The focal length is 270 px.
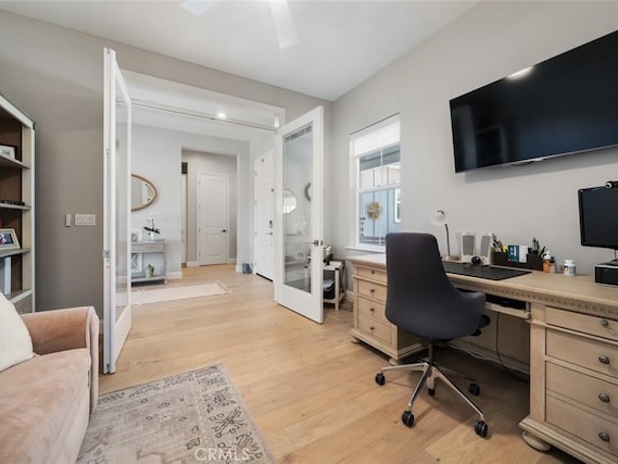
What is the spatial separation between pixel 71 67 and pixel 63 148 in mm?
771

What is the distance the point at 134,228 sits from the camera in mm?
4826

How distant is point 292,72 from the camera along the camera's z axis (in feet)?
10.4

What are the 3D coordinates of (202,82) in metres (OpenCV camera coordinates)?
(-1.23, -1.73, 3.03)

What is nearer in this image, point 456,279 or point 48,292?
point 456,279

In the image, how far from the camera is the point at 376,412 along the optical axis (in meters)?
1.56

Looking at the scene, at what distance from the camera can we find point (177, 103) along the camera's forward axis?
3.90 m

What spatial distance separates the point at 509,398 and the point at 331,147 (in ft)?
10.9

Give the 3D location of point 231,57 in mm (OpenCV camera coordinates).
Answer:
(-842, -1896, 2855)

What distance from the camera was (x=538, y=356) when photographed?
134cm

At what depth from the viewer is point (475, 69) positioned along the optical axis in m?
2.23

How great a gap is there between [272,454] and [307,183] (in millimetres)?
2564

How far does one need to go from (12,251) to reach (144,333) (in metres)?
1.21

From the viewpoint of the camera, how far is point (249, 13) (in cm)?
226

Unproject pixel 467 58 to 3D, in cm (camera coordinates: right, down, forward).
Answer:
(133, -146, 228)

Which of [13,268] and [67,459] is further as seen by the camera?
[13,268]

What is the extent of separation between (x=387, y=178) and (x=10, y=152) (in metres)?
3.50

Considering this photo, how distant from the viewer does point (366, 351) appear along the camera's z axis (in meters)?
2.29

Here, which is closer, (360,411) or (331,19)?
(360,411)

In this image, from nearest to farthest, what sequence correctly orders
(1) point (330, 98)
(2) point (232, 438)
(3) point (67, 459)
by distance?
(3) point (67, 459), (2) point (232, 438), (1) point (330, 98)

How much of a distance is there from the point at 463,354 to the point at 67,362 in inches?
105

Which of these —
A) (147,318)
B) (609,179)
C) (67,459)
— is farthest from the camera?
(147,318)

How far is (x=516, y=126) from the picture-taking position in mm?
1907
